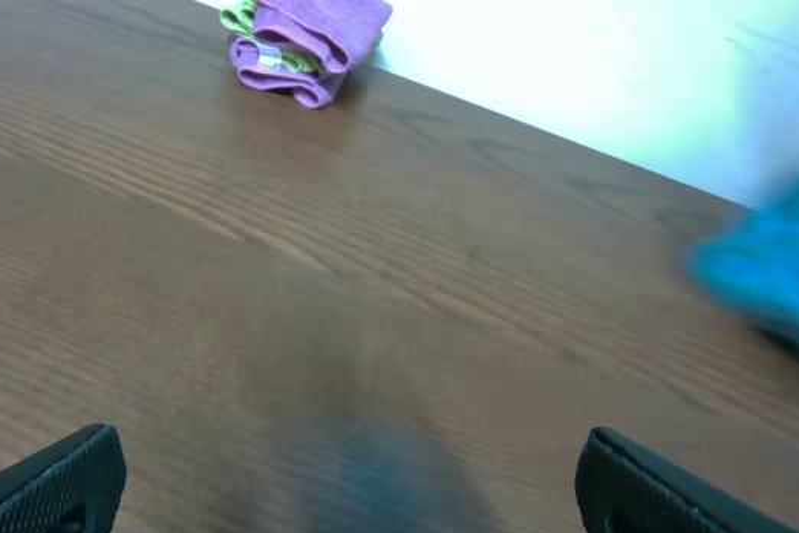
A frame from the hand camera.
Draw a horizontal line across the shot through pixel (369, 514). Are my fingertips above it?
yes
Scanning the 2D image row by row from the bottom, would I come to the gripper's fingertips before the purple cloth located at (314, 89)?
yes
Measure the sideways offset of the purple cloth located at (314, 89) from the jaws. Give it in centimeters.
left 3.0
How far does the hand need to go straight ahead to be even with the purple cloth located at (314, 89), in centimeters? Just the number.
41.5
